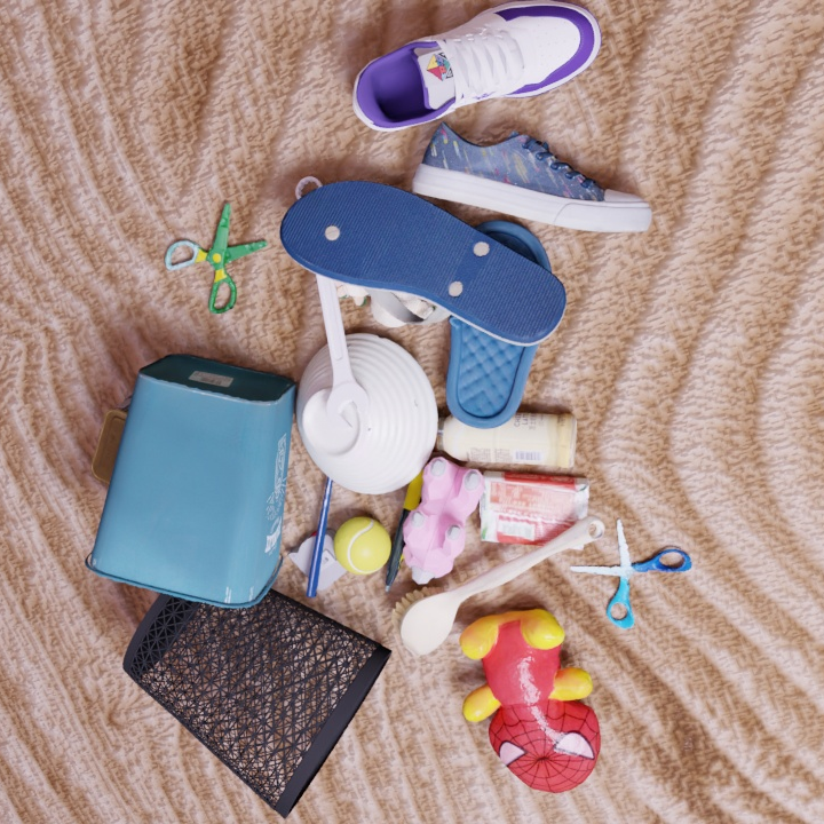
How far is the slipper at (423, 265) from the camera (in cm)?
104.2
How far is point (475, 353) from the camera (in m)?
1.037
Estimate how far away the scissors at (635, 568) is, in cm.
114.7
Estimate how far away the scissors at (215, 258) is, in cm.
116.2
